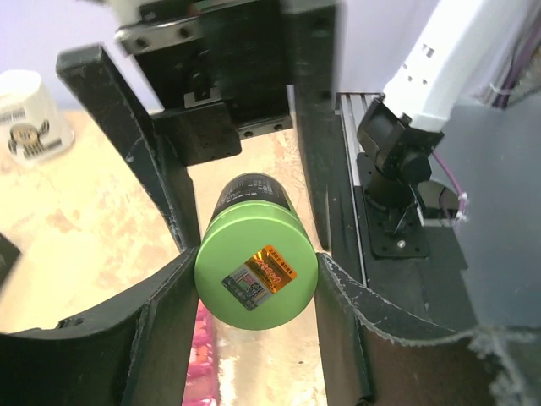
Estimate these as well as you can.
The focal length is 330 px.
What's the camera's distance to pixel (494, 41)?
Maybe 29.8 centimeters.
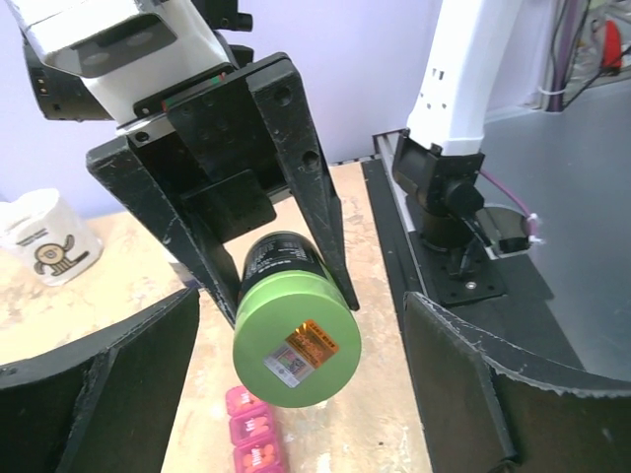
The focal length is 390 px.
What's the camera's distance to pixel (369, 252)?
Maybe 51.0 centimeters.
